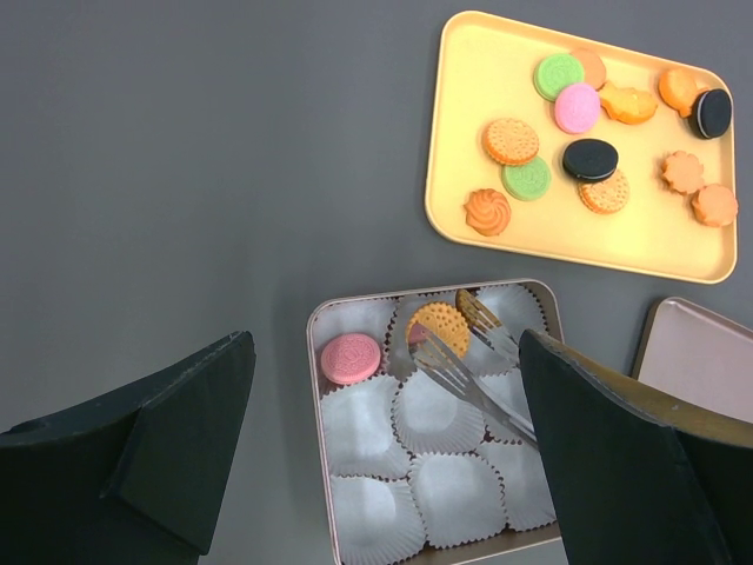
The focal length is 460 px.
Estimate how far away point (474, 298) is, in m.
0.353
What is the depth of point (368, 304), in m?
0.356
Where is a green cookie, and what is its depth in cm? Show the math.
Pixel: (526, 181)
Edge pixels: (522, 164), (533, 199)
Size in pixels = sqrt((533 - 522)^2 + (199 - 164)^2) = 37 px
Real size: about 3.2 cm
Distance from the camera = focal length * real size / size in pixels = 460 * 3.2 / 37 = 39.8 cm
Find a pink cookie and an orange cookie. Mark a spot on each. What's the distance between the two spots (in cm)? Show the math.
Pink cookie: at (577, 106), depth: about 41.2 cm
Orange cookie: at (511, 140), depth: about 39.4 cm
Offset across the image: about 7.5 cm
Depth offset = 41.2 - 39.4 = 1.8 cm
Total distance = sqrt(offset across the image^2 + depth offset^2) = sqrt(7.5^2 + 1.8^2) = 7.7 cm
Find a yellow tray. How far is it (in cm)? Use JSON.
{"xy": [490, 53], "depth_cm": 42.0}
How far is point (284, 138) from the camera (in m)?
0.375
